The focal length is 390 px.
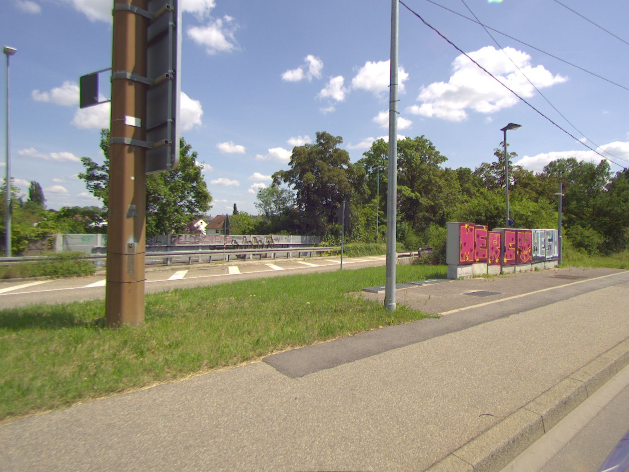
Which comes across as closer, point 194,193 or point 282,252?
point 194,193

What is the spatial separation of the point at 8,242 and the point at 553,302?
19163mm

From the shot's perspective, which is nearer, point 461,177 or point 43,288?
point 43,288

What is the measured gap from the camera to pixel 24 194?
19.1 meters

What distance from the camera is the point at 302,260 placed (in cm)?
2746

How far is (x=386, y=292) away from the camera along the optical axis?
803cm

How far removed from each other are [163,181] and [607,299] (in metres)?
19.4

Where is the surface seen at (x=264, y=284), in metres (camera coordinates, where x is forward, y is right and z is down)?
(10.17, -1.29, 1.21)

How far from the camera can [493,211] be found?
1713 cm

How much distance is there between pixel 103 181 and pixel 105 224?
2459 millimetres

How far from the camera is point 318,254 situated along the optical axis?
3235 cm

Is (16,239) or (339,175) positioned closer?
(16,239)

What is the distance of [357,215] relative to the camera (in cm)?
3645

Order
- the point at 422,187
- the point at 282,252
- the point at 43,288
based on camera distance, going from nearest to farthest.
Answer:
the point at 43,288 → the point at 282,252 → the point at 422,187

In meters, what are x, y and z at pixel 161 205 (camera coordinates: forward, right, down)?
(21.99, -8.45, -1.65)

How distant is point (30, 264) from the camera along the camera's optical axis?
1607 centimetres

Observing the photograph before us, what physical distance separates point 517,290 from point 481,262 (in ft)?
9.21

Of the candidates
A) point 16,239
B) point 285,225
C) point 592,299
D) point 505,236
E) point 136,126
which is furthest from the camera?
point 285,225

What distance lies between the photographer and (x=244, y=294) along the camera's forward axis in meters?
8.48

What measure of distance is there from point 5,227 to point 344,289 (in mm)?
15772

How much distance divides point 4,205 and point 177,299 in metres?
13.2

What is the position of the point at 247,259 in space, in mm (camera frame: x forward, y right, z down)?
(25872, -4366, 1478)

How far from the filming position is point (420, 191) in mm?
46969
